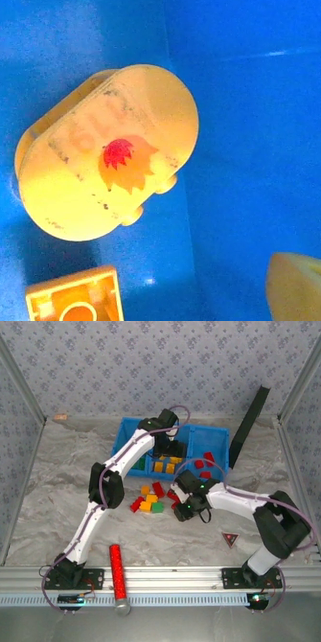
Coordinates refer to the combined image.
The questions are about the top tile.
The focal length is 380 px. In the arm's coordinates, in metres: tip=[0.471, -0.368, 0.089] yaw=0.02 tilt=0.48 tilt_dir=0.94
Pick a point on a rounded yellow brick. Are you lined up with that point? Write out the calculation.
Rounded yellow brick: at (109, 152)
Going straight down, the gripper lands at: (92, 237)
Gap right in the picture ≈ 0.006 m
Gap up in the picture ≈ 0.028 m
Picture right, in the arm's axes = (cos(yaw), sin(yaw)) = (cos(0.02), sin(0.02)) = (1.000, 0.020)
Picture up, in the arm's axes = (-sin(yaw), cos(yaw)) = (-0.020, 1.000)
Move = gap right × picture right + gap up × picture up = 0.006 × (1.000, 0.020) + 0.028 × (-0.020, 1.000) = (0.005, 0.028) m
Goal = tip + move = (0.471, -0.368) + (0.005, 0.028) = (0.476, -0.340) m
Distance to move = √(0.005² + 0.028²) = 0.028 m
Lined up (within 0.02 m)? 0.028 ≥ 0.02, so no
